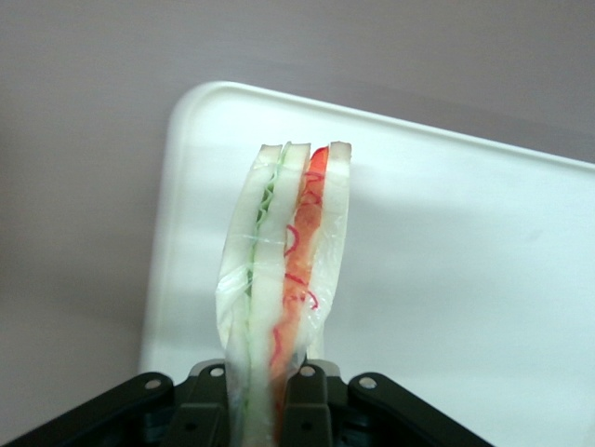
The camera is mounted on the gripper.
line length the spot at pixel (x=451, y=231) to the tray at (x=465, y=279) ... 3.9 centimeters
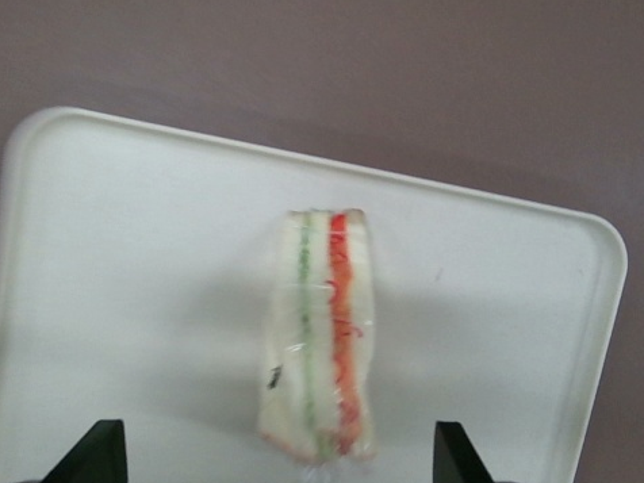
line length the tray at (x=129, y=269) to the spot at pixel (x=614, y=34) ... 33.1 centimeters
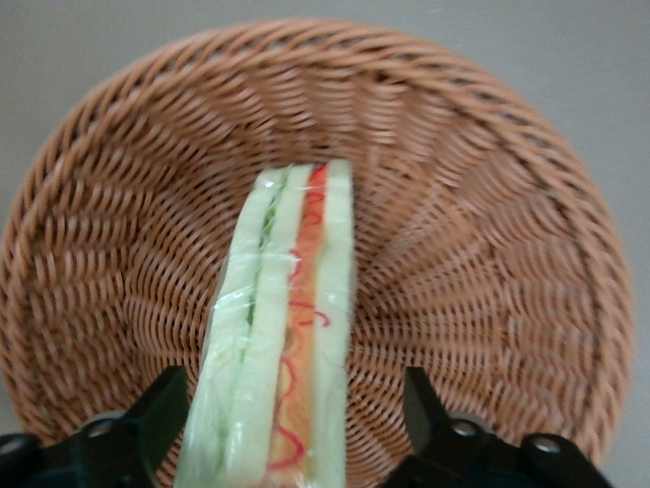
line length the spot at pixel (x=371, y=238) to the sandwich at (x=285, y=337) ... 9.2 centimeters
